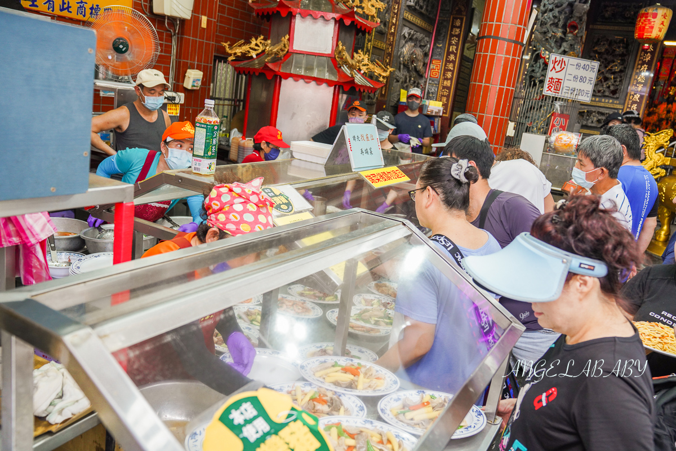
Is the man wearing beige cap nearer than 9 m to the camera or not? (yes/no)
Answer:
Yes
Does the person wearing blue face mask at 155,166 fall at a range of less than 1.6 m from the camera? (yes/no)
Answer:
No
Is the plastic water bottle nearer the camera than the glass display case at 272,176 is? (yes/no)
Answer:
Yes
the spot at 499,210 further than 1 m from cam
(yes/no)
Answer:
Yes
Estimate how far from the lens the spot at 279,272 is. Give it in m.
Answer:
1.63 m
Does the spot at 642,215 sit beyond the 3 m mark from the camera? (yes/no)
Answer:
Yes
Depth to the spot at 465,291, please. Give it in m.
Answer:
2.14 m
